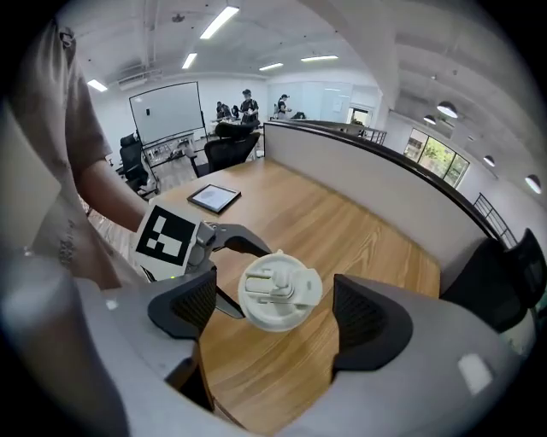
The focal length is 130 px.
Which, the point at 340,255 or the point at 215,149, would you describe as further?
the point at 215,149

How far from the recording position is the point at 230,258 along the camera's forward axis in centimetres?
35.5

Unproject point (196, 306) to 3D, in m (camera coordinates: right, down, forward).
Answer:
(-0.044, 0.053, 0.058)

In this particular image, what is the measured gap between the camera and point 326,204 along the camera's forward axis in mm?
540

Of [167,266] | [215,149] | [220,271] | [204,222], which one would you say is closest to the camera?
[167,266]

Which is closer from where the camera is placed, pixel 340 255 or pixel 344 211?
pixel 340 255

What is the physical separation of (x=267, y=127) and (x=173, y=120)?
228.6 cm

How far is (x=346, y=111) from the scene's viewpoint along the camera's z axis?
3.403 metres

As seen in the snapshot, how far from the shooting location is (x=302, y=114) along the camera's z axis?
4508 mm

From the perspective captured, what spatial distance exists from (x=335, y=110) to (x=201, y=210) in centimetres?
551.5

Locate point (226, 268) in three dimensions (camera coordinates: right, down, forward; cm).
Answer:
(-12.7, 15.2, 33.2)

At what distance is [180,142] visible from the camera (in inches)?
150.44

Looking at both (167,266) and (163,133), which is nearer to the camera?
(167,266)

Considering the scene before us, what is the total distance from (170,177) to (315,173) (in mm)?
3309

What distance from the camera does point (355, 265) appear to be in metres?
0.338

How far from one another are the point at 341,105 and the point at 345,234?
5345 millimetres

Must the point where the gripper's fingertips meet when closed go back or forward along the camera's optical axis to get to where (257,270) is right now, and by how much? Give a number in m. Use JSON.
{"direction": "forward", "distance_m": 0.029}

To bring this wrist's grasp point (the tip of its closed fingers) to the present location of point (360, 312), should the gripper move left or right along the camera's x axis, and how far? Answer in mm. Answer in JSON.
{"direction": "right", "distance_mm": 52}

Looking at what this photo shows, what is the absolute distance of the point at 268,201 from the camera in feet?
1.790

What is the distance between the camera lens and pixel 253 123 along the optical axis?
0.847m

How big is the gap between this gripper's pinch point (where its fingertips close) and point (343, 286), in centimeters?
6.4

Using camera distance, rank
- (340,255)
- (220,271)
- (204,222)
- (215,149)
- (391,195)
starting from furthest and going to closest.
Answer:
(215,149) > (391,195) > (340,255) > (220,271) > (204,222)

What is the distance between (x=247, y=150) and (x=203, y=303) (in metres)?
1.260

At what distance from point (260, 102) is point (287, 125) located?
661.4 centimetres

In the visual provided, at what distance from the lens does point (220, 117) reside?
13.393 feet

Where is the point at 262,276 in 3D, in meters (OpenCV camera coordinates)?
(-0.010, 0.065, 0.126)

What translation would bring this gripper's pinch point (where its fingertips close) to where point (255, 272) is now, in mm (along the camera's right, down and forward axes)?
(-11, 10, 24)
